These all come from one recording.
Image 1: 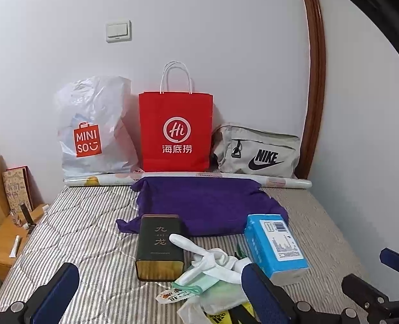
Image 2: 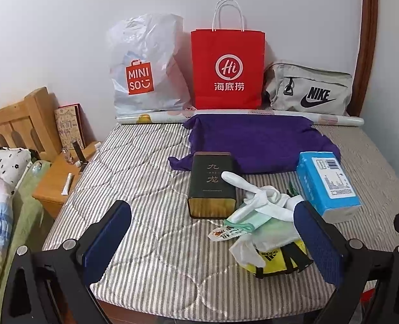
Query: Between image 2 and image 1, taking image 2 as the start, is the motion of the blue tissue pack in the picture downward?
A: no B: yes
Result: B
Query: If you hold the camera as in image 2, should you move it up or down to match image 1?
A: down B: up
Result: B
